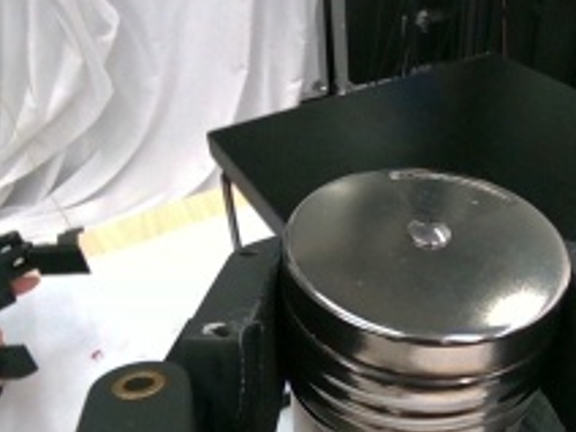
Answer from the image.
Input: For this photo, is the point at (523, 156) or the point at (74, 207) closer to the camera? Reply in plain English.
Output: The point at (523, 156) is nearer.
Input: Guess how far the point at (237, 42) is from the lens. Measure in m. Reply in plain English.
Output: The camera is 1.78 m from the point at (237, 42).
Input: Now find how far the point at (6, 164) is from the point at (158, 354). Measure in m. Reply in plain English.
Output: Just about 1.43 m.
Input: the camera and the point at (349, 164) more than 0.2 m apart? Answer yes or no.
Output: yes
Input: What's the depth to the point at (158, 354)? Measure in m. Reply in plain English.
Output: It's about 0.49 m away.
